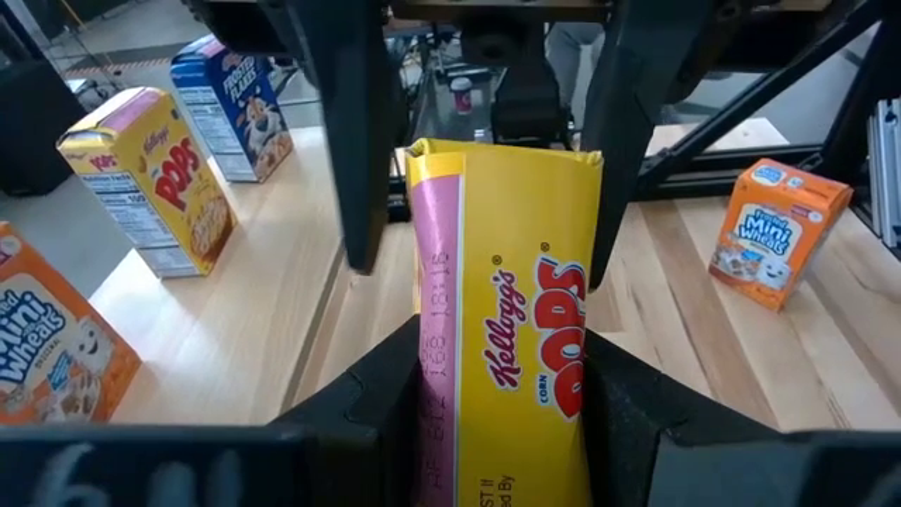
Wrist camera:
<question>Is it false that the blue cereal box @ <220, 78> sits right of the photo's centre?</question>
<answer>yes</answer>
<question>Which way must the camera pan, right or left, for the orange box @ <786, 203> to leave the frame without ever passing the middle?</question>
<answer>left</answer>
